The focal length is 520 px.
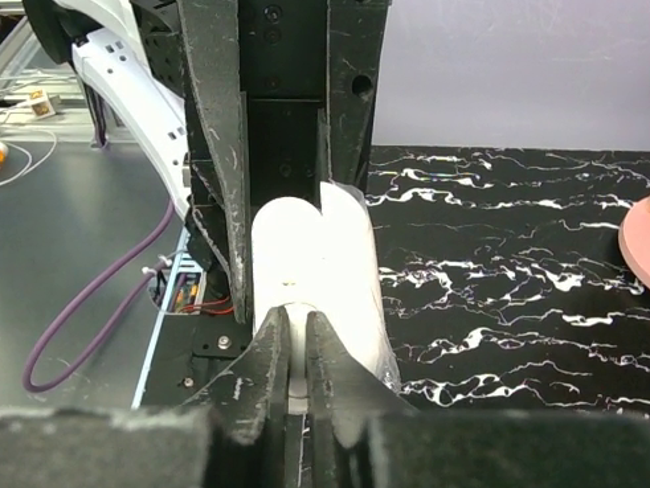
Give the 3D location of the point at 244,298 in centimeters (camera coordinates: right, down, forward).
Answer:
(-2.6, 1.8, 16.8)

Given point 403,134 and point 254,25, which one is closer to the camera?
point 254,25

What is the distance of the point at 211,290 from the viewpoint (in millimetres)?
587

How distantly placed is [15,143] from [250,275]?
30.60 inches

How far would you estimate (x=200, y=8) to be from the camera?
0.175 meters

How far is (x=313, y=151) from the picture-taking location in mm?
219

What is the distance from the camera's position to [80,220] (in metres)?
0.670

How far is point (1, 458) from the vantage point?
0.102 feet

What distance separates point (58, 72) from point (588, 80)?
852 mm

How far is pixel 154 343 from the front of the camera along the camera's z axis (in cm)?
54.9

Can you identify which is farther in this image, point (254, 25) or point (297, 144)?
point (297, 144)

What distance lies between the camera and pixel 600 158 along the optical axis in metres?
0.743

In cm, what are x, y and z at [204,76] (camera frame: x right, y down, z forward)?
(-4.2, -5.8, 17.8)

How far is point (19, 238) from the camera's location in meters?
0.649

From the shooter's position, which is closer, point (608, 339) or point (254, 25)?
point (254, 25)

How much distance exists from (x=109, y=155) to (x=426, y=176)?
0.461 m

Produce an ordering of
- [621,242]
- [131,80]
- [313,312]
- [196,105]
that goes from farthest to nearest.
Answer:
[621,242], [131,80], [196,105], [313,312]

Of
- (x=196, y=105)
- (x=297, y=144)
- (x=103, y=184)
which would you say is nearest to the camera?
(x=196, y=105)

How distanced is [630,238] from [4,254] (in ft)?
2.484

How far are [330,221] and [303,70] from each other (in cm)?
7.7

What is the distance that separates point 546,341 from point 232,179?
1.570 feet

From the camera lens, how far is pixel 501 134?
0.777 meters

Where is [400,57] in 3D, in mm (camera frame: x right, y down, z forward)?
(102, -253, 709)
